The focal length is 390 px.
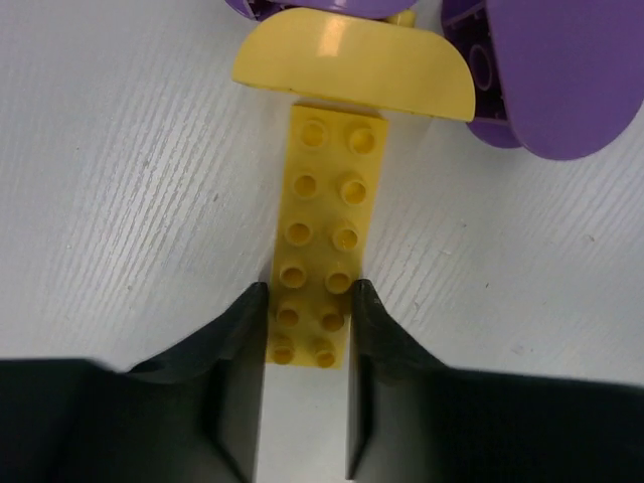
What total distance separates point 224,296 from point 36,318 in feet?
0.24

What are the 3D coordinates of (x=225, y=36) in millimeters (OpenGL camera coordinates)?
(-28, 64, -119)

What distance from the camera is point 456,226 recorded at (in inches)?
5.71

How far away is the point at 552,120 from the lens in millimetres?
104

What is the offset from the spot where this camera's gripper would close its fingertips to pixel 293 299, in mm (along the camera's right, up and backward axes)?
(-3, -2, 8)

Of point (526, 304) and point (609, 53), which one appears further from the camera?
point (526, 304)

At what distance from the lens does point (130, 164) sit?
0.13 meters

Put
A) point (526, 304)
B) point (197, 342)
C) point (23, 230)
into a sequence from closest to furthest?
point (197, 342), point (23, 230), point (526, 304)

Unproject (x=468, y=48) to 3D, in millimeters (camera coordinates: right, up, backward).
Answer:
(44, 58, -113)

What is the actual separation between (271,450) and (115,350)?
8.2 centimetres

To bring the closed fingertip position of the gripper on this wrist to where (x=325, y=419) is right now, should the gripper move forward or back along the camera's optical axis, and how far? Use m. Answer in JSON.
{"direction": "forward", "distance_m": 0.023}

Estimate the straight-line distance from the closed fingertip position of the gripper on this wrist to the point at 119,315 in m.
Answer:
0.07

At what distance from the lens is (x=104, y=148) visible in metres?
0.13

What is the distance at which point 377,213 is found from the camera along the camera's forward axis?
0.464 feet

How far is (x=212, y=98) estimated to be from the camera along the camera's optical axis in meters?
0.12

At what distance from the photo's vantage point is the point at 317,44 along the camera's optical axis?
95 mm

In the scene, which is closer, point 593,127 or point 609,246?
point 593,127

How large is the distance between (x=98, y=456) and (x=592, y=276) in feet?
0.58

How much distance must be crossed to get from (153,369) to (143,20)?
0.339ft

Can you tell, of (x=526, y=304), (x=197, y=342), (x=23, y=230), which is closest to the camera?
(x=197, y=342)

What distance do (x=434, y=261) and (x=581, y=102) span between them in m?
0.07

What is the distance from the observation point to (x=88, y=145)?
0.419 ft

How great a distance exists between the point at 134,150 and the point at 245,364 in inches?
3.44

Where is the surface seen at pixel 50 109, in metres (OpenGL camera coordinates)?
(-0.085, 0.044, -0.123)

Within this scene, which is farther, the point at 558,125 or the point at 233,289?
the point at 233,289

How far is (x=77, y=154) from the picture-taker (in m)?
0.13

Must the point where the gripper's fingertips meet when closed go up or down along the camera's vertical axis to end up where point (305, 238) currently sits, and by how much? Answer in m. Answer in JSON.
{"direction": "up", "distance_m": 0.020}
